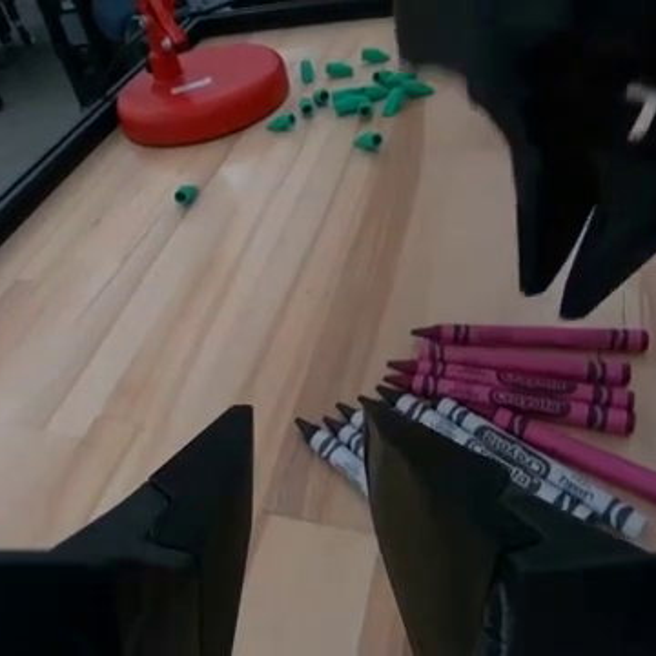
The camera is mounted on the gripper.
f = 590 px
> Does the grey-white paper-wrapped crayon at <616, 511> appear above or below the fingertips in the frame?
Below
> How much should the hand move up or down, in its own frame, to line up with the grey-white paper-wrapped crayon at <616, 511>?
6.3 cm down
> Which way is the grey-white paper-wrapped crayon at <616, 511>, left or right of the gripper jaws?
Right
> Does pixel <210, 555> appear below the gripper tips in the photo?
Yes
